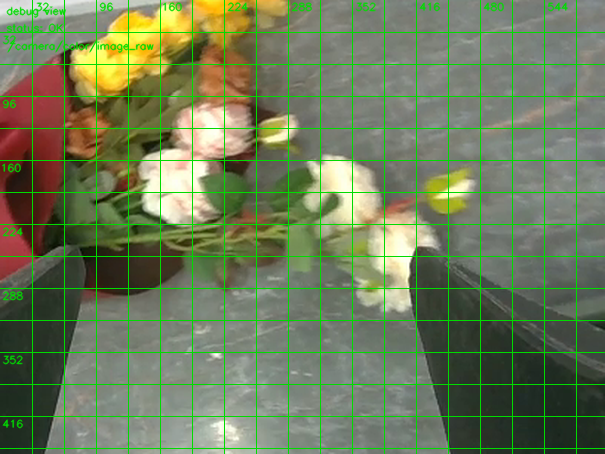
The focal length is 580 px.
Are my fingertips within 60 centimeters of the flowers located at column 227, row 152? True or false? True
